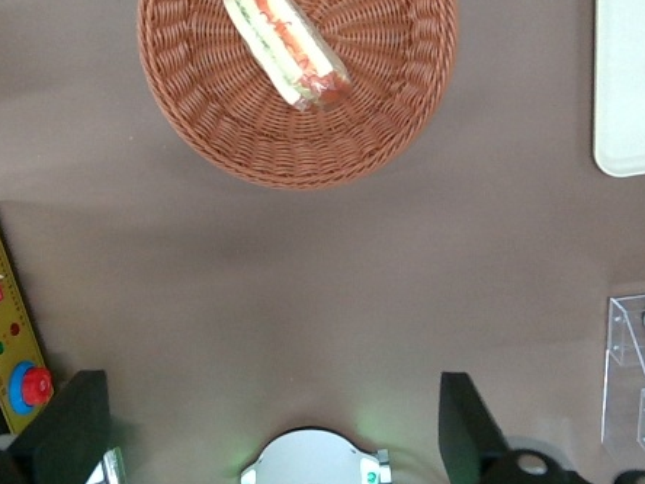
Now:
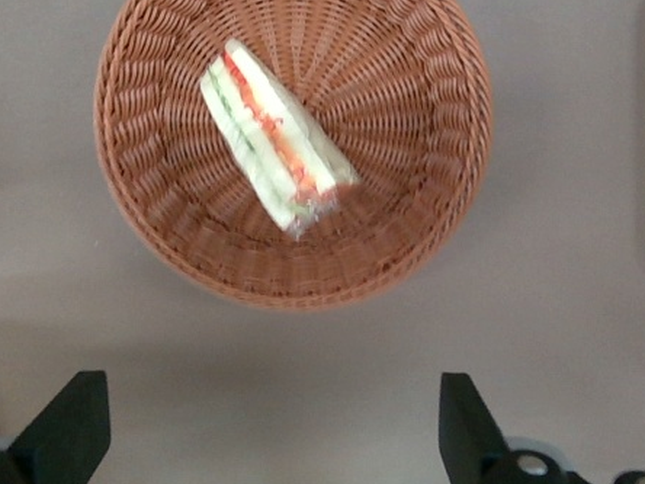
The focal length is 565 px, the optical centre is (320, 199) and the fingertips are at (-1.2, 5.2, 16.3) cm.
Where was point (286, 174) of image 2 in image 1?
[294, 63]
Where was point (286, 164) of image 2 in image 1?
[294, 56]
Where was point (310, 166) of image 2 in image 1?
[313, 57]
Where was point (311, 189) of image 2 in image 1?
[314, 74]
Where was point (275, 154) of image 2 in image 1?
[285, 49]
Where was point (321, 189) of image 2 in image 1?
[322, 75]
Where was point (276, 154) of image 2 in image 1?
[286, 49]
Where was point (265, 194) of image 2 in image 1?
[277, 79]
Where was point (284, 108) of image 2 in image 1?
[292, 13]
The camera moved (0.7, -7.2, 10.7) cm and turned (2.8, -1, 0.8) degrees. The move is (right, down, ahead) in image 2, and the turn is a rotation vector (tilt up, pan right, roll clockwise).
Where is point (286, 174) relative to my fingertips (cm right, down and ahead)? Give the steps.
Match in image 1: (294, 63)
Lens distortion: small
Without the rotation = (294, 63) rotated by (-2.8, 1, -0.8) degrees = (302, 92)
Shift in y = 92 - 174 = -82 px
Pixels from centre = 92 - 199 = -107 px
Depth = (focal length × move down - pixels from centre × move ahead) / shift = (565 × (-7.2) - (-107) × 10.7) / (-82) = (-4068 - (-1144.9)) / (-82) = -2923.1 / (-82) = 35.6 cm
Right of the camera = (x - centre x) × depth / focal length = (286 - 320) × 35.6 / 565 = -2.1 cm
Down from the camera = (y - centre y) × depth / focal length = (174 - 199) × 35.6 / 565 = -1.6 cm
Offset = (right, down, depth) - fingertips = (-2.1, -1.6, 35.6) - (-1.2, 5.2, 16.3) = (-0.9, -6.8, 19.3) cm
Between the fingers? no
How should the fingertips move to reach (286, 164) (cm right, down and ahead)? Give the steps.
Match in image 1: (294, 56)
Lens distortion: small
Without the rotation = (294, 56) rotated by (-2.8, 1, -0.8) degrees = (302, 85)
Shift in y = 85 - 164 = -79 px
Pixels from centre = 85 - 199 = -114 px
Depth = (focal length × move down - pixels from centre × move ahead) / shift = (565 × (-7.2) - (-114) × 10.7) / (-79) = (-4068 - (-1219.8)) / (-79) = -2848.2 / (-79) = 36.1 cm
Right of the camera = (x - centre x) × depth / focal length = (286 - 320) × 36.1 / 565 = -2.2 cm
Down from the camera = (y - centre y) × depth / focal length = (164 - 199) × 36.1 / 565 = -2.2 cm
Offset = (right, down, depth) - fingertips = (-2.2, -2.2, 36.1) - (-1.2, 5.2, 16.3) = (-1.0, -7.4, 19.8) cm
Between the fingers? no
